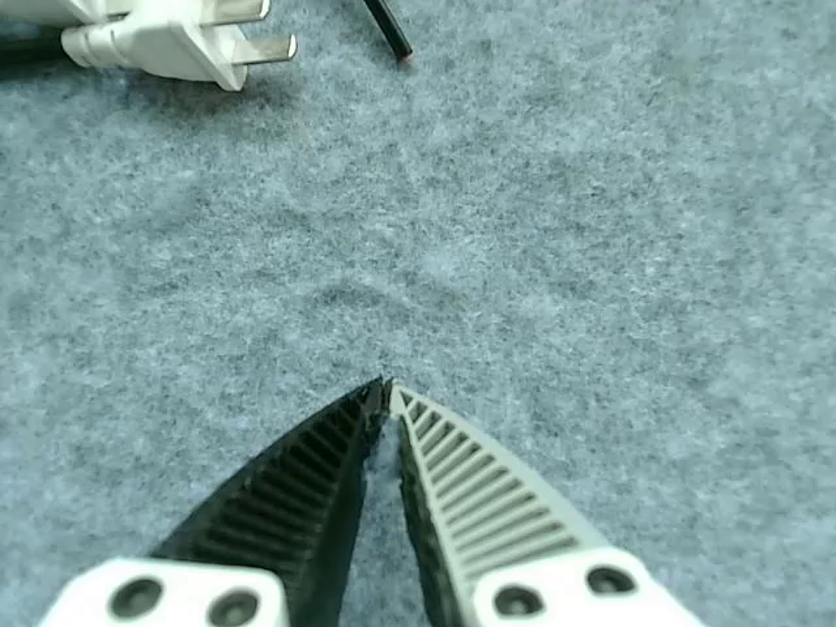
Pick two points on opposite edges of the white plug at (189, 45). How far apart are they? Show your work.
True size ≈ 5.3 cm
Edge pixels: (63, 45), (297, 45)
Size in the image = 297 - 63 = 234 px
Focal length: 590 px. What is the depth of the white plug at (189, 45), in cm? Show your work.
Depth = focal length × true size / size in the image = 590 × 5.3 / 234 = 13.4 cm
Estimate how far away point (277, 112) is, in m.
0.131
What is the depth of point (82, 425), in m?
0.131
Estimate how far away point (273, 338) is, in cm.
12.9
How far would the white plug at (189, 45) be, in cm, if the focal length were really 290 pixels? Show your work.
Depth = focal length × true size / size in the image = 290 × 5.3 / 234 = 6.6 cm
